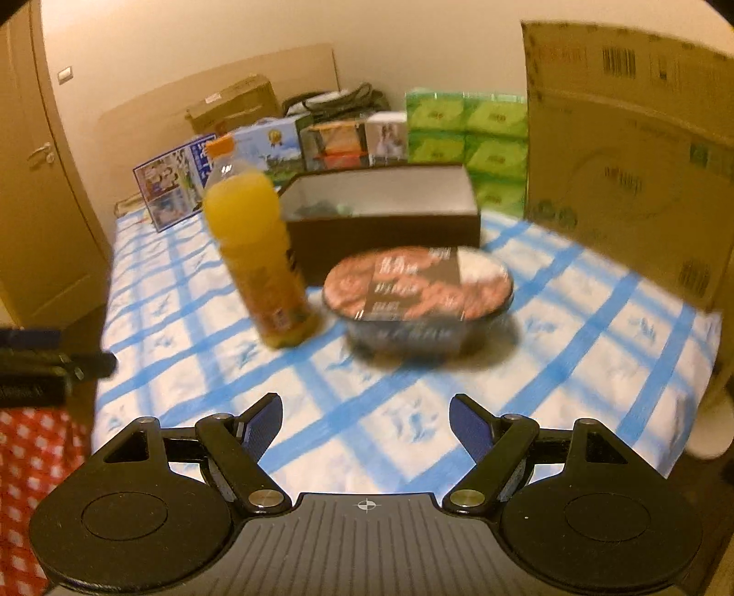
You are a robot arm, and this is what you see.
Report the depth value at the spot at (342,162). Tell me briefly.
Roughly 882 millimeters from the viewpoint.
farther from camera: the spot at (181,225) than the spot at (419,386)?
Yes
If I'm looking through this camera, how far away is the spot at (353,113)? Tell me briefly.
1359 millimeters from the camera.
